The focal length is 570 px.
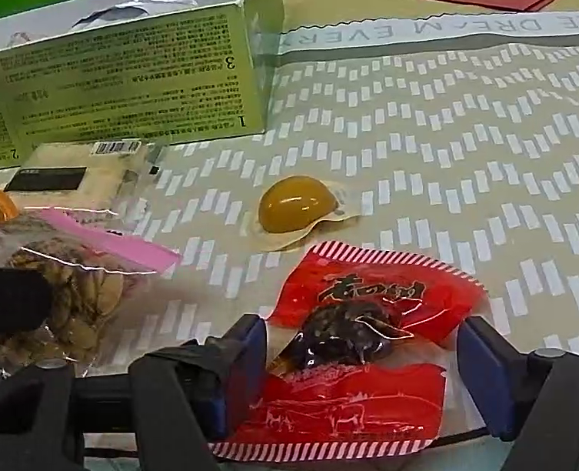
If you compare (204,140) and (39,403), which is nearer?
(39,403)

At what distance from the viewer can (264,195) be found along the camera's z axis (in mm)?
228

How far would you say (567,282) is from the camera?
7.04 inches

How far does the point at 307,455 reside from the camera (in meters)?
0.13

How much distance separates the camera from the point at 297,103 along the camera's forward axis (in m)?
0.32

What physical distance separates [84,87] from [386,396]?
8.95 inches

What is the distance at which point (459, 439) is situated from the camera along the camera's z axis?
0.13 m

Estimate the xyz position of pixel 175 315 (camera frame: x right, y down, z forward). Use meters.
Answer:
(-0.041, 0.028, 0.200)

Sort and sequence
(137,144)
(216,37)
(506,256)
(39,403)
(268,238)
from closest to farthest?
1. (39,403)
2. (506,256)
3. (268,238)
4. (216,37)
5. (137,144)

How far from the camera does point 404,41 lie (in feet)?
1.24

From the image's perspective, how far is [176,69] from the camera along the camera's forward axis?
274mm

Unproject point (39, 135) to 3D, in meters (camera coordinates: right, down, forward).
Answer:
(-0.142, -0.053, 0.299)

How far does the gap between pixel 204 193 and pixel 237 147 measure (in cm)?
4.1

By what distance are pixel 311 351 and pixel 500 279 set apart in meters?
0.08

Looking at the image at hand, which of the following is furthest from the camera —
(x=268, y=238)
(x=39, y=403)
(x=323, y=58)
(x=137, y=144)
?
(x=323, y=58)

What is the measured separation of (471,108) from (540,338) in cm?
15.8

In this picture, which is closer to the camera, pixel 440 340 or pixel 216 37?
pixel 440 340

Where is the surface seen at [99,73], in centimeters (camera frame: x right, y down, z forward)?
(-9.9, -8.1, 27.6)

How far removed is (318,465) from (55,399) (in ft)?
0.24

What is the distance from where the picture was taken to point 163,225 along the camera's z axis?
245 millimetres

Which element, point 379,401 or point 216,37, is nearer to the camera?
point 379,401

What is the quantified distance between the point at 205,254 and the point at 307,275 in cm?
7.0

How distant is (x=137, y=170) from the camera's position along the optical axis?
0.898 feet
